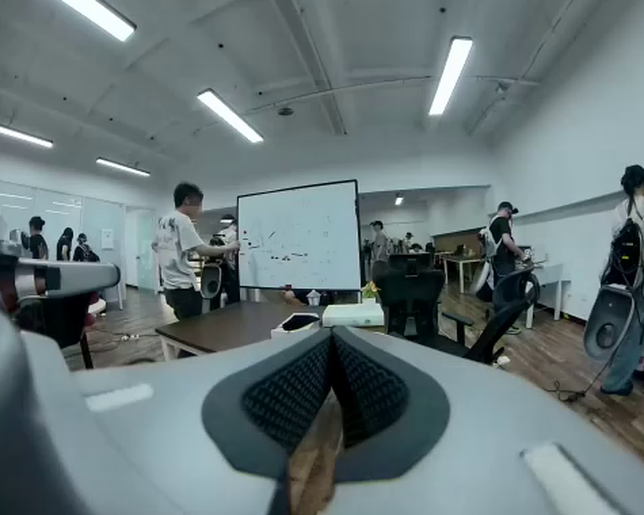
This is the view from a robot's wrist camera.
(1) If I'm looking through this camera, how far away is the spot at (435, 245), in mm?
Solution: 5115 mm
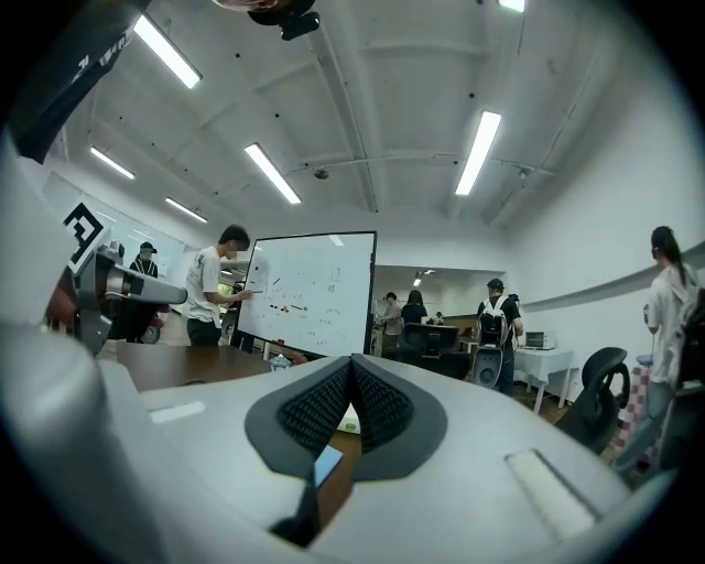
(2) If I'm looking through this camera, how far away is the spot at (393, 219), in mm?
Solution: 3338 mm
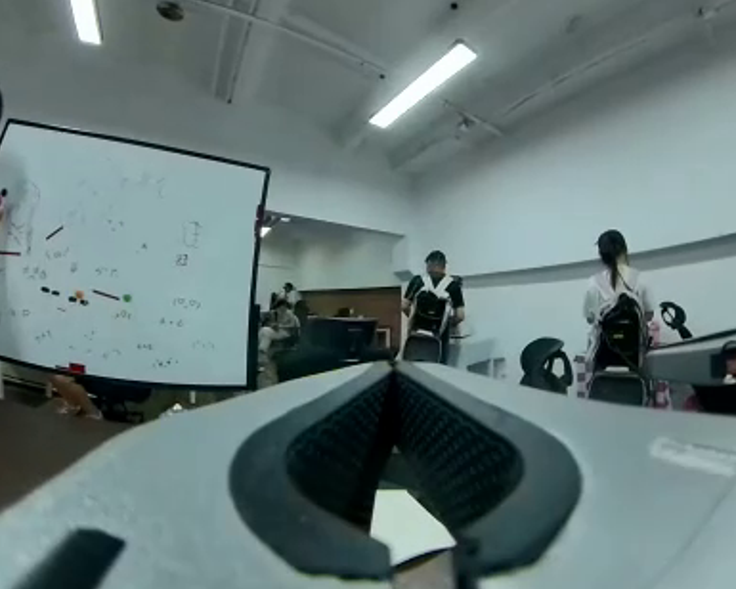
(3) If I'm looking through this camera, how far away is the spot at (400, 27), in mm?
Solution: 1788 mm
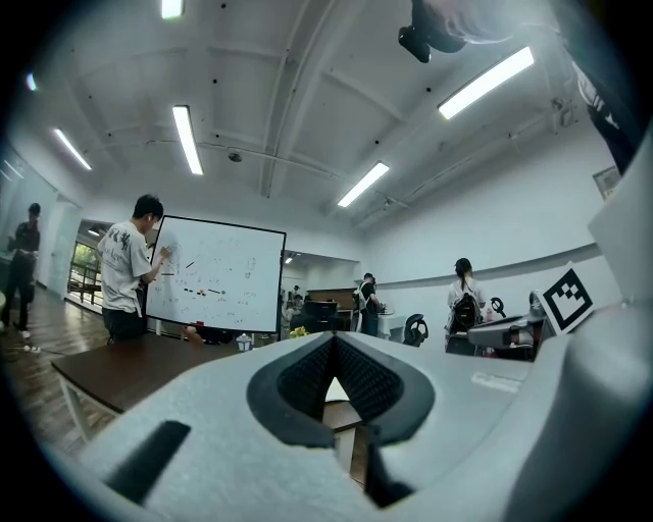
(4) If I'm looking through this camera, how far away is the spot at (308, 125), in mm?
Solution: 1863 mm
